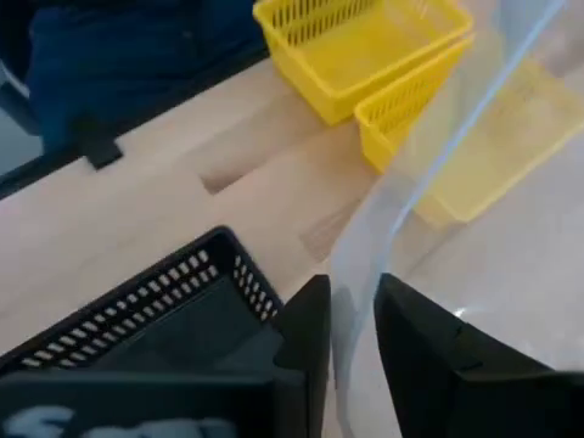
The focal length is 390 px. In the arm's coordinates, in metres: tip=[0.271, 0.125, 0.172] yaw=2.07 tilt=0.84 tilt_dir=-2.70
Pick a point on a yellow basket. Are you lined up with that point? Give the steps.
Yellow basket: pixel (348, 44)
Spot straight below the gripper: (312, 368)
Gap right in the picture ≈ 0.030 m
Gap up in the picture ≈ 0.281 m
Picture right, in the arm's axes = (cos(yaw), sin(yaw)) = (cos(2.07), sin(2.07)) = (-0.479, 0.878)
Picture up, in the arm's axes = (-sin(yaw), cos(yaw)) = (-0.878, -0.479)
Move = gap right * picture right + gap up * picture up = 0.030 * (-0.479, 0.878) + 0.281 * (-0.878, -0.479) = (-0.261, -0.108) m
Goal = tip + move = (0.271, 0.125) + (-0.261, -0.108) = (0.010, 0.017) m
Length of the move = sqrt((-0.261)^2 + (-0.108)^2) = 0.282 m
Lined up (within 0.02 m)? 0.282 >= 0.02, so no
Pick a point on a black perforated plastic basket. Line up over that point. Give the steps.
Black perforated plastic basket: pixel (180, 314)
Spot straight below the gripper: (312, 368)
Gap right in the picture ≈ -0.091 m
Gap up in the picture ≈ 0.033 m
Picture right, in the arm's axes = (cos(yaw), sin(yaw)) = (cos(2.07), sin(2.07)) = (-0.479, 0.878)
Picture up, in the arm's axes = (-sin(yaw), cos(yaw)) = (-0.878, -0.479)
Move = gap right * picture right + gap up * picture up = -0.091 * (-0.479, 0.878) + 0.033 * (-0.878, -0.479) = (0.015, -0.096) m
Goal = tip + move = (0.271, 0.125) + (0.015, -0.096) = (0.286, 0.029) m
Length of the move = sqrt(0.015^2 + (-0.096)^2) = 0.097 m
Lined up to begin with (within 0.02 m)? 0.097 >= 0.02, so no
